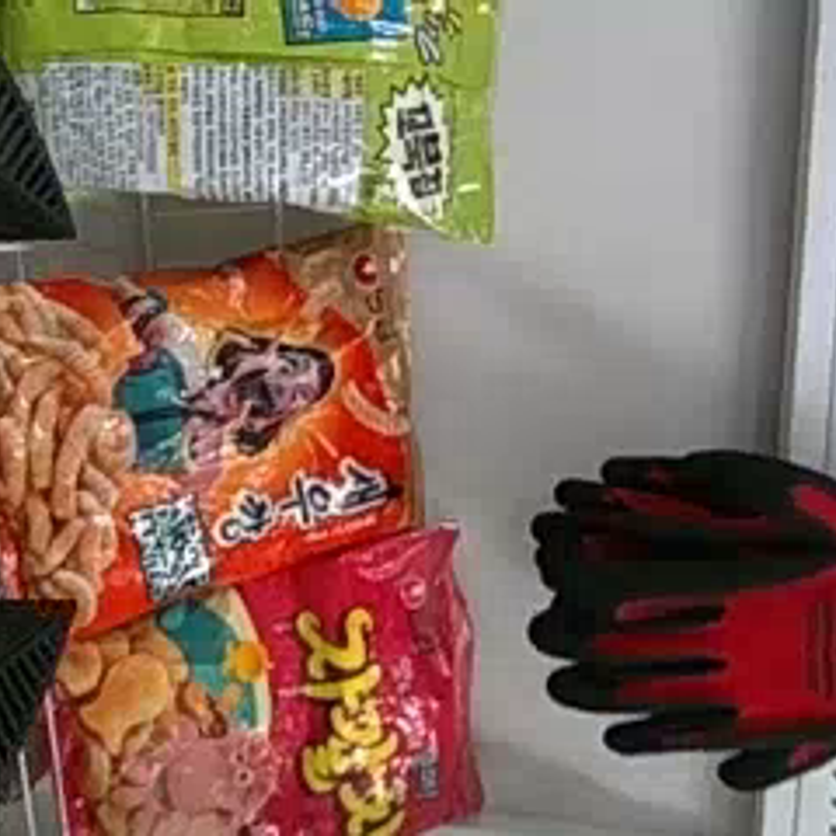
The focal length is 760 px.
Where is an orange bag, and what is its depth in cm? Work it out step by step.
Pixel: (182, 398)
Opposite edges: (160, 274), (199, 585)
Size in the image = sqrt((199 - 160)^2 + (585 - 274)^2) = 313 px
Physical size ≈ 14.5 cm
Depth = focal length * physical size / size in the image = 760 * 14.5 / 313 = 35.2 cm
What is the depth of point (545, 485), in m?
0.41
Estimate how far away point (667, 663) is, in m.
0.30
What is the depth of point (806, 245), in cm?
33.4
